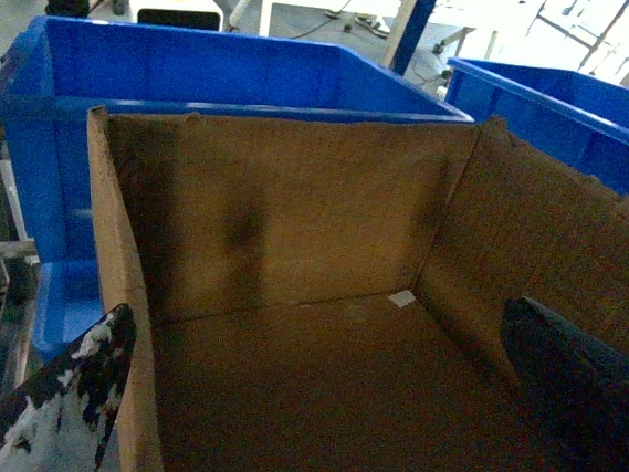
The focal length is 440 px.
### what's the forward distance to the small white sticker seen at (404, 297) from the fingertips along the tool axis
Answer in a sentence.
Along the gripper's pointing direction, the small white sticker seen at (404, 297) lies ahead of the fingertips by 28.0 centimetres.

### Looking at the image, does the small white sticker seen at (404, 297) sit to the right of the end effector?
Yes.

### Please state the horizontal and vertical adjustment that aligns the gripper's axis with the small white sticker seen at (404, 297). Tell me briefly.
Go 11.9 centimetres right and 24.0 centimetres down.

